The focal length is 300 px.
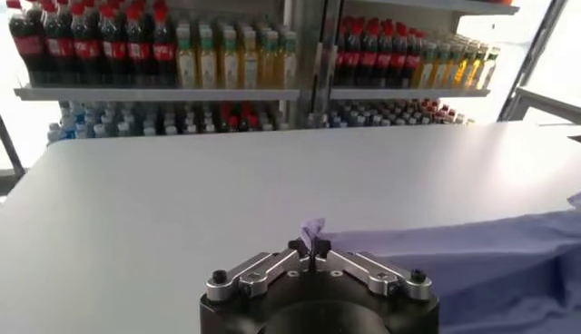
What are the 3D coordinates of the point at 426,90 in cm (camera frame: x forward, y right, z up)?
(130.9, 59.5, 35.7)

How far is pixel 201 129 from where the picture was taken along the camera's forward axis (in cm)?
114.1

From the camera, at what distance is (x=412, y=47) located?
1220mm

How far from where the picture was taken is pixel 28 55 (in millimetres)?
864

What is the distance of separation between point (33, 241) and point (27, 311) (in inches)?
3.68

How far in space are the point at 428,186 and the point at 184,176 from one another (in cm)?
39.7

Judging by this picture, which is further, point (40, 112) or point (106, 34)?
point (40, 112)

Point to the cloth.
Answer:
(473,258)

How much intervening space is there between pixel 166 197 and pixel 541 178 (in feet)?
2.224

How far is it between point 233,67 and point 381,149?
0.664m

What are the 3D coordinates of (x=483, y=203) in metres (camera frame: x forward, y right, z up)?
(0.480, 0.311, -0.051)

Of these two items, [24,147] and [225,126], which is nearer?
[225,126]

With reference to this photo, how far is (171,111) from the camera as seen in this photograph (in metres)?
1.225

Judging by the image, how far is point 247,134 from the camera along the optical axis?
59.8 cm

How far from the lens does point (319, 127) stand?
1.119 metres

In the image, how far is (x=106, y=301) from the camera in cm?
27.5

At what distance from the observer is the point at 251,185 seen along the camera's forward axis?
0.454 metres

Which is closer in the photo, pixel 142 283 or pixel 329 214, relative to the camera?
pixel 142 283
